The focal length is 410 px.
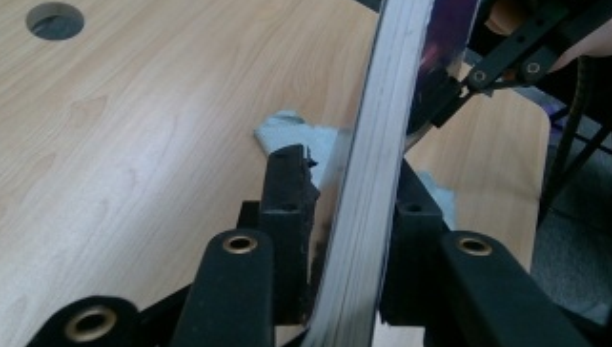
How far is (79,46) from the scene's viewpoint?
1.218 ft

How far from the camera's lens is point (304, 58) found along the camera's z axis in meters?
0.446

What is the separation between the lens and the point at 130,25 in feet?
1.308

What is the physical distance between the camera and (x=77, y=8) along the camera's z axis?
1.278 ft

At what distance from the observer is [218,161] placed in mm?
362

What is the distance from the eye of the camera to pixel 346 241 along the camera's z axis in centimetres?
7.3

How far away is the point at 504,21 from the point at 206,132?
0.829 feet

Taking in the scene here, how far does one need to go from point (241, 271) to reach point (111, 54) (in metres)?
0.380

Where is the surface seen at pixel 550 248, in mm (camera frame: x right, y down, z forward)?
(694, 214, 1205)

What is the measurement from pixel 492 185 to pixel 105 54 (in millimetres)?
410

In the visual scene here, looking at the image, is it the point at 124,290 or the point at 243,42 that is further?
the point at 243,42

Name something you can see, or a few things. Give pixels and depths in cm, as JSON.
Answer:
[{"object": "counter", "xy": [79, 147], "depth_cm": 33.1}, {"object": "magazine", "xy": [384, 119], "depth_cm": 7.5}, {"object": "cloth", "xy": [292, 132], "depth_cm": 39.1}]

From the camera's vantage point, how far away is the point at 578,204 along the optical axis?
131.5 cm

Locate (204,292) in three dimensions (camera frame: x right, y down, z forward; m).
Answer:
(-0.015, 0.018, 0.061)

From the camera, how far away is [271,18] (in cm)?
46.0

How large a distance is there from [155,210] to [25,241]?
0.091 m

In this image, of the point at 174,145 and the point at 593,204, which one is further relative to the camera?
the point at 593,204
